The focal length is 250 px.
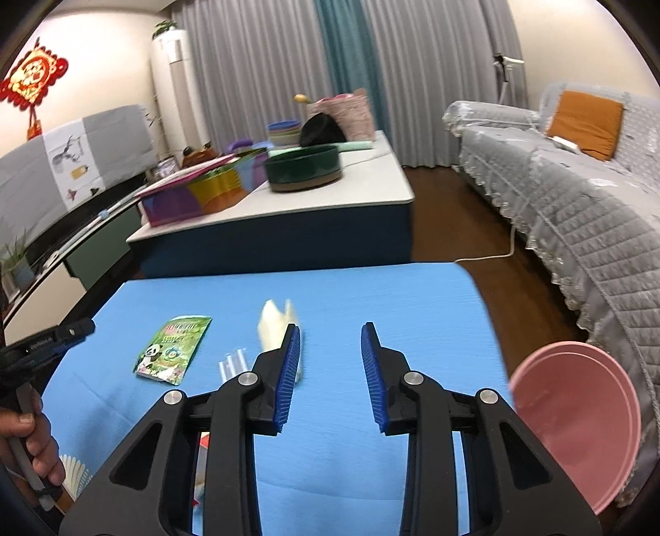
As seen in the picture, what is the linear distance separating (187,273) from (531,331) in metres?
0.88

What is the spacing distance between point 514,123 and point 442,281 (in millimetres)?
1646

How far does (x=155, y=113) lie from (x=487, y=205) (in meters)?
2.53

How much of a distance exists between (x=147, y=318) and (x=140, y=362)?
0.396ft

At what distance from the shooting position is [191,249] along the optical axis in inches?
16.34

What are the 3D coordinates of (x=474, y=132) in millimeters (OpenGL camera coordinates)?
(789, 753, -1067)

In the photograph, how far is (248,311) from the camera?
0.34 m

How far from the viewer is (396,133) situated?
1819 millimetres

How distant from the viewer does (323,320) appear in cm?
30.0

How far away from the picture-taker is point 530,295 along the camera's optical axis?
0.63 meters

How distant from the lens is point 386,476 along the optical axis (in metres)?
0.14

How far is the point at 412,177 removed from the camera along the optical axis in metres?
1.76

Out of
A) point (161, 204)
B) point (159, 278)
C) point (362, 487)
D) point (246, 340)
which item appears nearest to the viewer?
point (362, 487)

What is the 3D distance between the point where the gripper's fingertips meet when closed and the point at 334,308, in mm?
184

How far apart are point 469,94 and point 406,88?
0.56m

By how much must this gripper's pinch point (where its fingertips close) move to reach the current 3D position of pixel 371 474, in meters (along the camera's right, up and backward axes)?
(0.031, -0.123, -0.019)

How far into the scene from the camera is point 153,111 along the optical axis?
1398 mm

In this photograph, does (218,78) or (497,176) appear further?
(218,78)

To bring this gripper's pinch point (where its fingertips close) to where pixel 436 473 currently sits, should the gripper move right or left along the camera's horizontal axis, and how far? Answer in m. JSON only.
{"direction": "right", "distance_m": 0.022}

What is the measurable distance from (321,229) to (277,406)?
0.30 m

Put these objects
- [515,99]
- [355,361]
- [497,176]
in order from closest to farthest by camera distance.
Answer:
[355,361], [497,176], [515,99]

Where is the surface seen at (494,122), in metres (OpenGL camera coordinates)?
(1.053, 0.945, -1.157)

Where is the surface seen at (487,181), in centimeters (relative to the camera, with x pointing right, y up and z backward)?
(78.2, 44.3, -102.3)

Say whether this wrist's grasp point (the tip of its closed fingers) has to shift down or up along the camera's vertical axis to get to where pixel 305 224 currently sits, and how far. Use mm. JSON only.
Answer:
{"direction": "up", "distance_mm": 101}

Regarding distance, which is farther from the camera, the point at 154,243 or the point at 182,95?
the point at 182,95

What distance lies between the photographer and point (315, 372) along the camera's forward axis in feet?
0.79

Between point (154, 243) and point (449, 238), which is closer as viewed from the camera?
point (154, 243)
